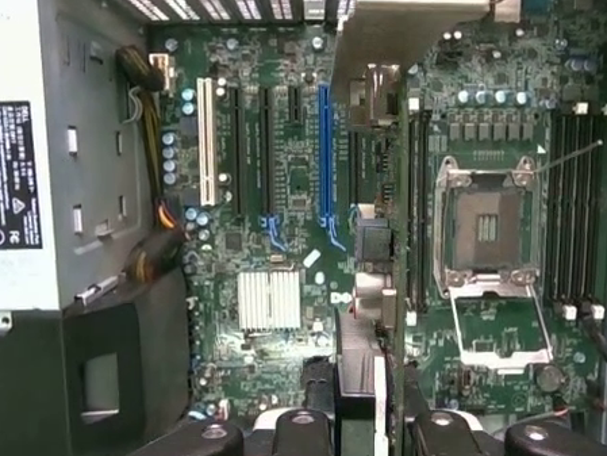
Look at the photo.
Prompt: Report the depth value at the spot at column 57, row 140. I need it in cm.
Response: approx. 24.5 cm

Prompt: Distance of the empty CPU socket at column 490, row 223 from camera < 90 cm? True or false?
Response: true

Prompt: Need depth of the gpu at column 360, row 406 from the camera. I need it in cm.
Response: approx. 12.2 cm

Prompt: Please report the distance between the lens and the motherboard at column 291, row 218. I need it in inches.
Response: approx. 15.0 in

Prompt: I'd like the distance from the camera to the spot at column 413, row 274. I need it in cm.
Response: approx. 38.3 cm

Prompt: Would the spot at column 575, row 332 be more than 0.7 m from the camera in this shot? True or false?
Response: false

